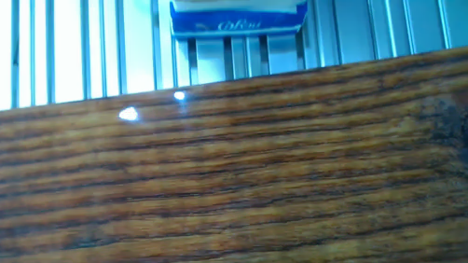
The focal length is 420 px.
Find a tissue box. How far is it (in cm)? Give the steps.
Position in the image: (203, 19)
Endpoints: (172, 18), (304, 18)
Size in the image = 304 - 172 = 132 px
Real size ≈ 13.8 cm
Depth = focal length × real size / size in the image = 420 × 13.8 / 132 = 43.9 cm
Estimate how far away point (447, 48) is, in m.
0.46
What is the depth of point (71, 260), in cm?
43.5
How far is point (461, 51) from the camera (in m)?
0.46
